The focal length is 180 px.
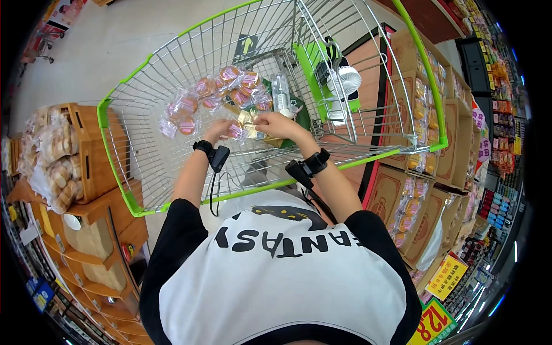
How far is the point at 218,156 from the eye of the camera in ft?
1.482

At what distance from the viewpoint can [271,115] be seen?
1.256 feet

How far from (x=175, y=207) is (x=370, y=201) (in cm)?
71.1

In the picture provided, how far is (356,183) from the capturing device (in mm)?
694

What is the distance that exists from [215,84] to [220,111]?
125 millimetres

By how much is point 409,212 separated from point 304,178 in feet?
1.959

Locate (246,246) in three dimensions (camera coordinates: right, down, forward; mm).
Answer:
(-26, 103, 201)

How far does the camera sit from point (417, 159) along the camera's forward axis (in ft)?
1.609

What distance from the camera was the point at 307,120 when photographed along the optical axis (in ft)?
2.545

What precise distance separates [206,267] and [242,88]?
67.5 cm

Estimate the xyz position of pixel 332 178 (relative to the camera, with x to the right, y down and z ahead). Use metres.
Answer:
(0.130, 0.028, 0.334)

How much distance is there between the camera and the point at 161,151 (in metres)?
0.707

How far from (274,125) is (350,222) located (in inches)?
10.04

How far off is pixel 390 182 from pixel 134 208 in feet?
2.986

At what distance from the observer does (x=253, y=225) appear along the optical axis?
0.237 meters

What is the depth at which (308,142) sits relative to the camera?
0.340 metres

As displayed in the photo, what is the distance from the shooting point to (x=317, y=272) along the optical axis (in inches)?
6.65

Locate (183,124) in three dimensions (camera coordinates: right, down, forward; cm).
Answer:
(-36.1, -17.2, 68.8)
